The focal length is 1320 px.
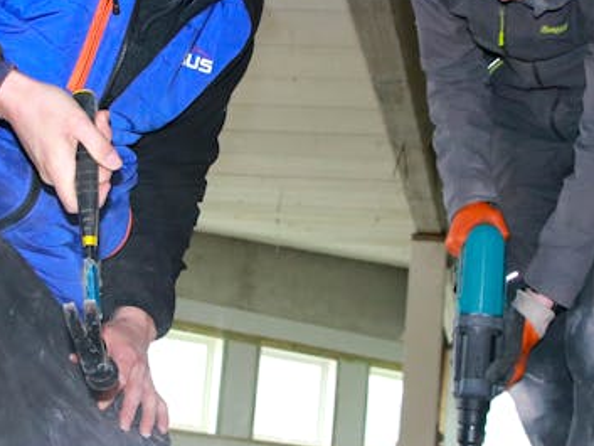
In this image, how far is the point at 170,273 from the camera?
1929 millimetres

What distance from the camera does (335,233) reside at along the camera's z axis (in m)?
12.6

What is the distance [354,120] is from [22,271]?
7.21m

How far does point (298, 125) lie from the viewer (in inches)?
355

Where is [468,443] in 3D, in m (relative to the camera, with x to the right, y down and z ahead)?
(0.27, 0.34, 2.09)

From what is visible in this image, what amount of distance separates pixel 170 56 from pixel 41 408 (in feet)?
1.69

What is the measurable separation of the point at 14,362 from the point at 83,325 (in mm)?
194

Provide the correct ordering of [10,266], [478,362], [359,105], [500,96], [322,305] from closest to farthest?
[10,266] < [478,362] < [500,96] < [359,105] < [322,305]

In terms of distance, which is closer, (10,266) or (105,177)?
(105,177)

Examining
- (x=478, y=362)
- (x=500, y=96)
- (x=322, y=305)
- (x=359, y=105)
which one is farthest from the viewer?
(x=322, y=305)

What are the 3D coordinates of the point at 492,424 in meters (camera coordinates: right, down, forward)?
(2.12, 2.19, 14.56)

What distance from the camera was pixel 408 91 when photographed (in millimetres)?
6634

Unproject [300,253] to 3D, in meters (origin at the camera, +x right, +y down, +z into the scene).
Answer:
(0.03, 0.31, 13.61)

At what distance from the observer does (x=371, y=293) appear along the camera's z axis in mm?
14019

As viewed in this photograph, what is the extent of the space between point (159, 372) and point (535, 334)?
10.9 meters

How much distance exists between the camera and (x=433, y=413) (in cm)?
893

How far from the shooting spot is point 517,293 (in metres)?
2.22

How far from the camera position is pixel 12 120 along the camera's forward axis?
134cm

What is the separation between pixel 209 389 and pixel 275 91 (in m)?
5.41

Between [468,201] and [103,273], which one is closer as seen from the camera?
[103,273]

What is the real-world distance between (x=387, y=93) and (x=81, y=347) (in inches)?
208

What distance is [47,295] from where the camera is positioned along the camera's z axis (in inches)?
68.3
